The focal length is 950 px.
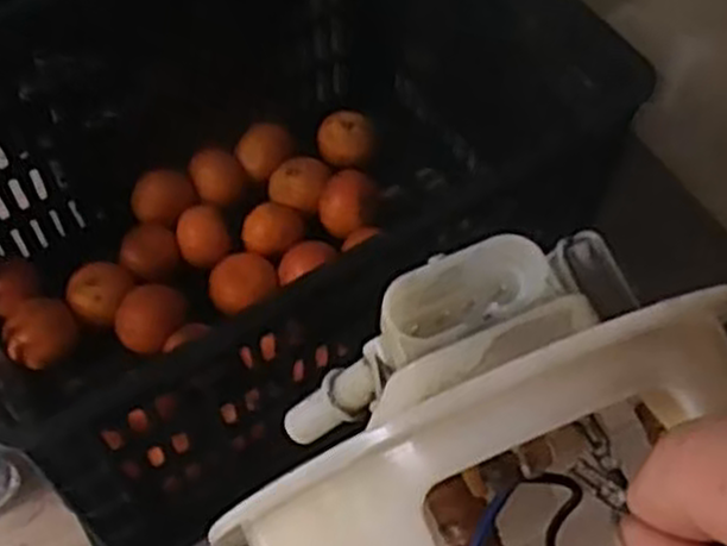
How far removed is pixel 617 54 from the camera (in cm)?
65.9

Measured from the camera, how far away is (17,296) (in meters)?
0.831

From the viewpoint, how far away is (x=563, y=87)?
69.9 cm

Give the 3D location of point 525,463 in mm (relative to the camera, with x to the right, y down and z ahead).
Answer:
(28, 34, 166)

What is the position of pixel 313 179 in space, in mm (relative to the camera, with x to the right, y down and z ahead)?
(-48, -82, 869)

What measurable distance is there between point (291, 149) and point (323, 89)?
0.068 metres

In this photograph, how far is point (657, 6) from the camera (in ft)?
3.610

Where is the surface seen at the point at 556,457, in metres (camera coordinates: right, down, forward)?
(0.034, 0.033, 0.170)

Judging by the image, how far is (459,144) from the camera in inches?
35.46

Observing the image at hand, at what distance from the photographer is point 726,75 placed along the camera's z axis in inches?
41.85

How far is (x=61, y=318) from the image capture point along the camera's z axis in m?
0.825

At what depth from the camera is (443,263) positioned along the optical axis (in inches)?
7.05

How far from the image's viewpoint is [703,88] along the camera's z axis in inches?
42.24
